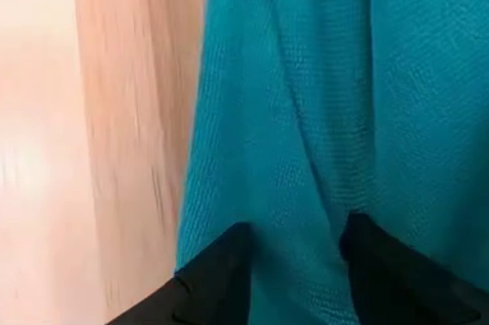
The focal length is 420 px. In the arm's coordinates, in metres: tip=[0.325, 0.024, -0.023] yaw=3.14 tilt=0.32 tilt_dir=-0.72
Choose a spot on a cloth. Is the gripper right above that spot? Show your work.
Cloth: at (438, 80)
Where the gripper would land: (305, 242)
Error right in the picture: about 0.030 m
Error up in the picture: about 0.041 m
Picture right, in the arm's axes = (cos(yaw), sin(yaw)) = (cos(3.14), sin(3.14)) = (-1.000, 0.002)
Picture up, in the arm's axes = (-sin(yaw), cos(yaw)) = (-0.002, -1.000)
Move = error right * picture right + error up * picture up = 0.030 * (-1.000, 0.002) + 0.041 * (-0.002, -1.000) = (-0.030, -0.041) m
New position = tip + move = (0.325, 0.024) + (-0.030, -0.041) = (0.295, -0.017) m
Distance to move = sqrt((-0.030)^2 + (-0.041)^2) = 0.051 m
Lined up (within 0.02 m)? 0.051 >= 0.02, so no
